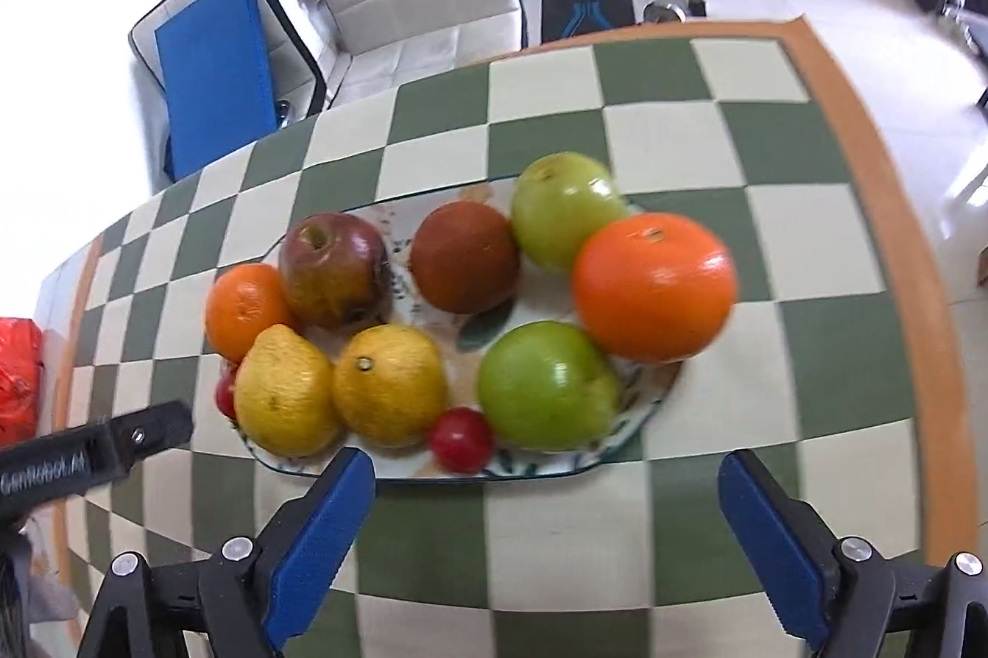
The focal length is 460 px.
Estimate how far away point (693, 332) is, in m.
0.16
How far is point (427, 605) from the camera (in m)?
0.20
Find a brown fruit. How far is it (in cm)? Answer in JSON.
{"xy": [464, 257], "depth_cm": 20.1}
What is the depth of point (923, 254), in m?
0.21
